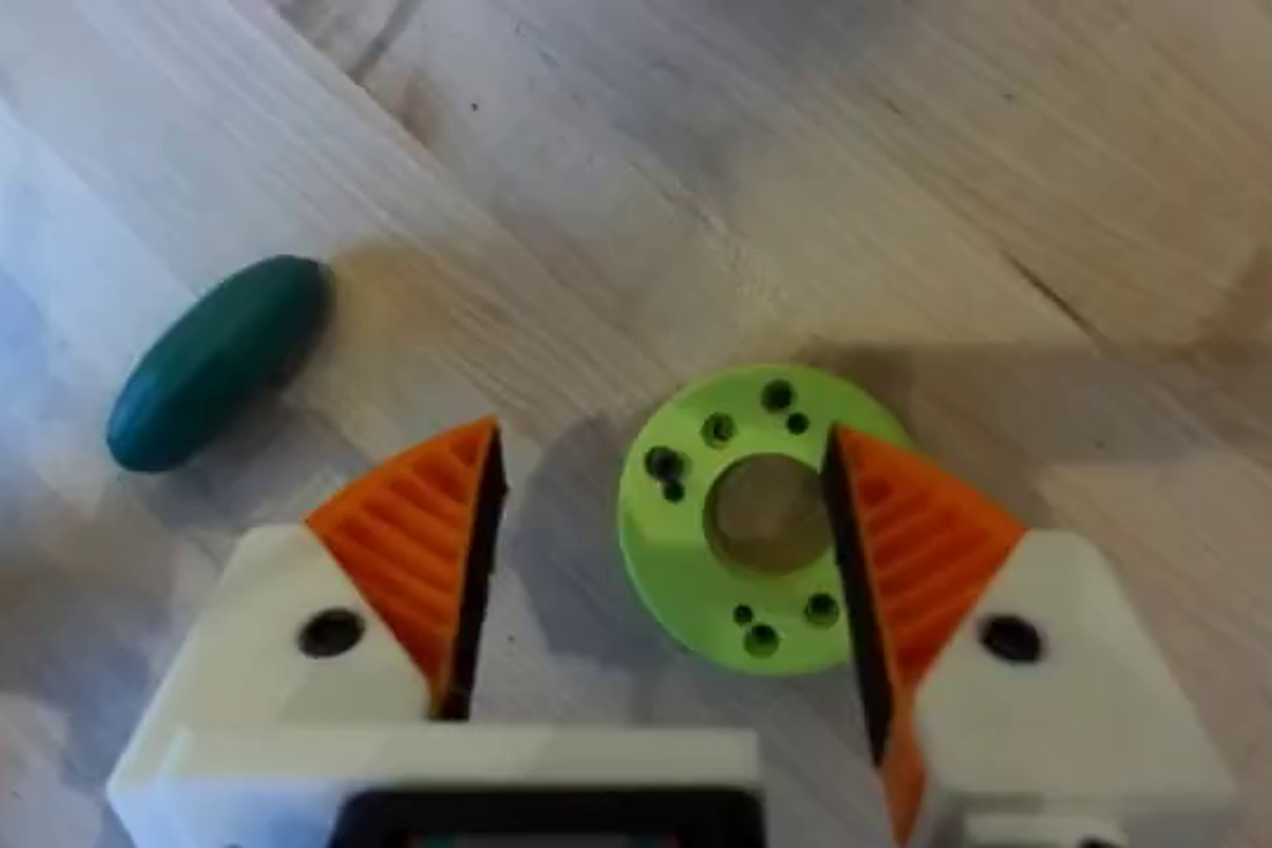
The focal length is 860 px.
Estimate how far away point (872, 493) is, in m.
0.182
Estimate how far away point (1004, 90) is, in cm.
24.7
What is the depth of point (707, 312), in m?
0.263
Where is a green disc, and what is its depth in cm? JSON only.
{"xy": [750, 615], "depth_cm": 24.6}
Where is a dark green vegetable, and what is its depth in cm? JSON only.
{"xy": [227, 354], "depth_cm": 26.4}
